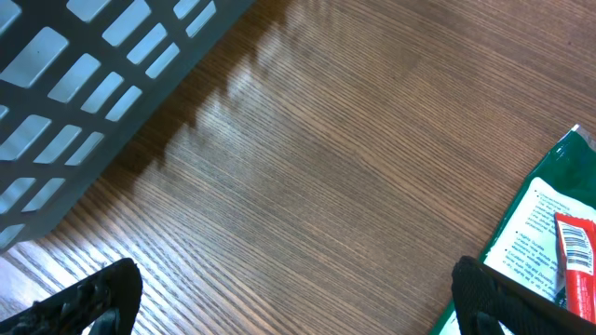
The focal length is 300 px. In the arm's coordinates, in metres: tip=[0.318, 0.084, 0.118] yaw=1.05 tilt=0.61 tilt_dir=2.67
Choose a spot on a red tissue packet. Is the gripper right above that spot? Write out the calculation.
Red tissue packet: pixel (575, 232)
Where the gripper would land: (304, 241)
Gap right in the image ≈ 0.181 m
Gap up in the image ≈ 0.009 m
Image right, in the arm's axes = (cos(yaw), sin(yaw)) = (cos(1.05), sin(1.05)) = (0.498, 0.867)
Image up, in the arm's axes = (-sin(yaw), cos(yaw)) = (-0.867, 0.498)
Move = gap right · image right + gap up · image up = 0.181 · (0.498, 0.867) + 0.009 · (-0.867, 0.498) = (0.082, 0.161) m
New position = tip + move = (0.318, 0.084) + (0.082, 0.161) = (0.400, 0.245) m
Length of the move = √(0.082² + 0.161²) = 0.181 m
Lined up (within 0.02 m)? 0.181 ≥ 0.02, so no
